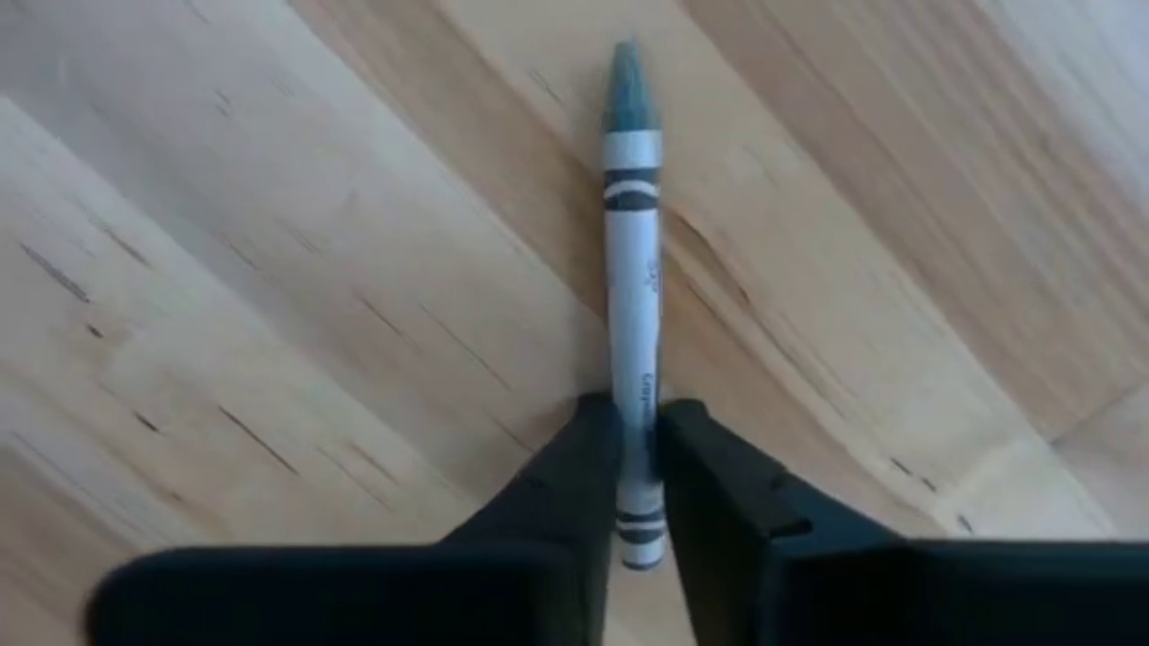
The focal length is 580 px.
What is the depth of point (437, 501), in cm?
10.6
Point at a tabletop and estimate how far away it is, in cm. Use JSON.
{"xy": [234, 270], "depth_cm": 9.3}
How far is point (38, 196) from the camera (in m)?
0.091
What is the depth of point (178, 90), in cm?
8.5
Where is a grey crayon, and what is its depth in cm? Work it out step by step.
Location: (629, 270)
Edge pixels: (631, 42), (638, 569)
Span in pixels = √((638 − 631)² + (569 − 42)²) = 527 px
Real span ≈ 8.2 cm
Distance = focal length × real span ÷ span in pixels = 580 × 8.2 ÷ 527 = 9.0 cm
